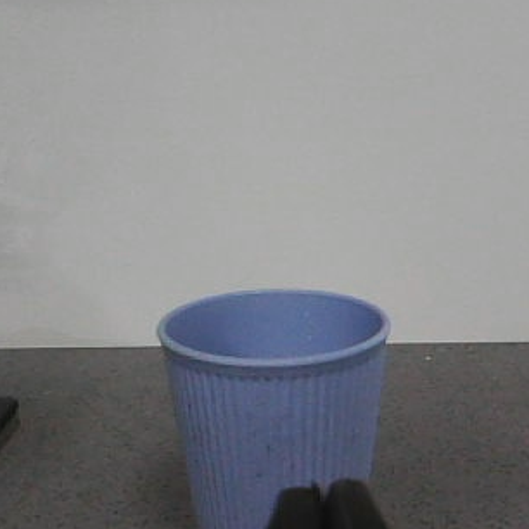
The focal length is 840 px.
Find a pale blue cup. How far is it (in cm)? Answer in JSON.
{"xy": [272, 431], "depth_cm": 26.8}
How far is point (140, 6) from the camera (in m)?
0.53
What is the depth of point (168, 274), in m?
0.57
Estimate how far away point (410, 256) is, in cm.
57.7
